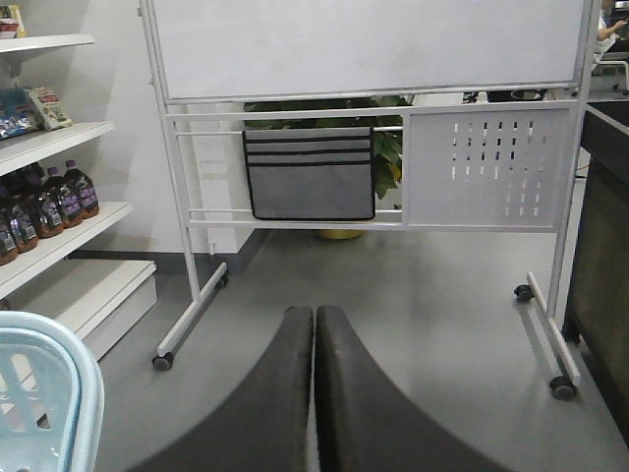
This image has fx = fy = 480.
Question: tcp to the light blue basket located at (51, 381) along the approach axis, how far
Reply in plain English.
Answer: Measured along the approach axis, the fingertips are short of the light blue basket located at (51, 381) by 12.5 cm.

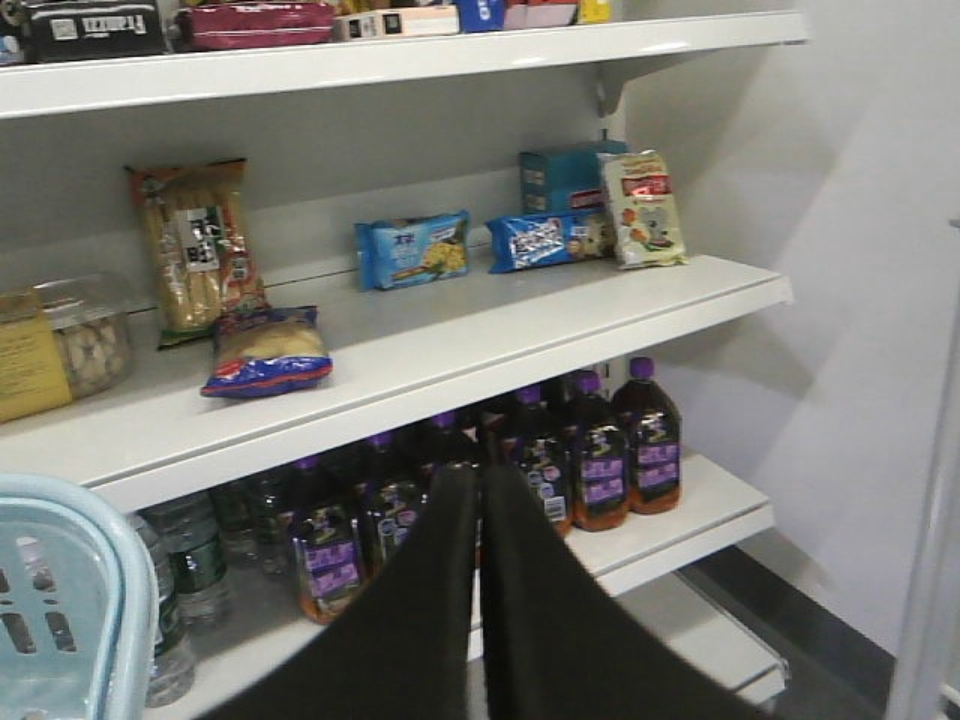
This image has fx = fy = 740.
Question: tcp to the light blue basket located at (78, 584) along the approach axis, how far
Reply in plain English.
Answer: Measured along the approach axis, the fingertips are short of the light blue basket located at (78, 584) by 12.4 cm.

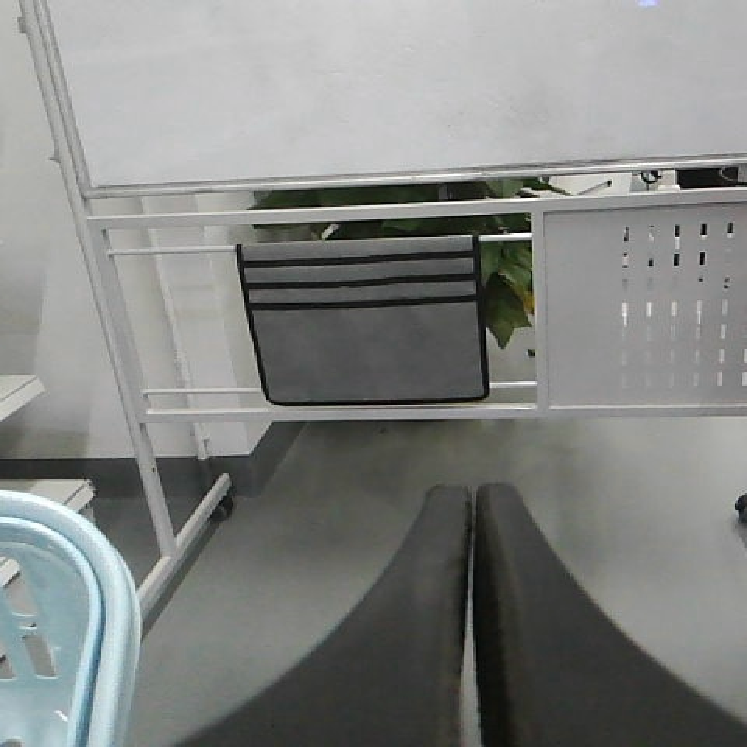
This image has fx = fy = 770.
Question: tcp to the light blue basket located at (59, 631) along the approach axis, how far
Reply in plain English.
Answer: Measured along the approach axis, the fingertips are short of the light blue basket located at (59, 631) by 12.8 cm.

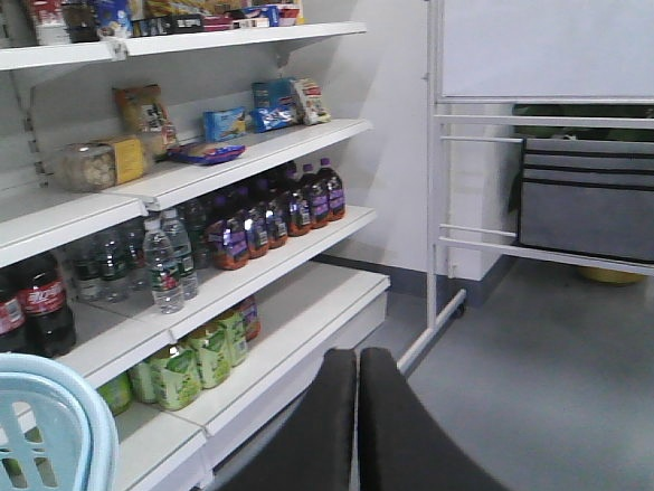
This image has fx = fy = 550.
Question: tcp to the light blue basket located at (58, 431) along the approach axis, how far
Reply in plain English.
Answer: Measured along the approach axis, the fingertips are short of the light blue basket located at (58, 431) by 12.4 cm.

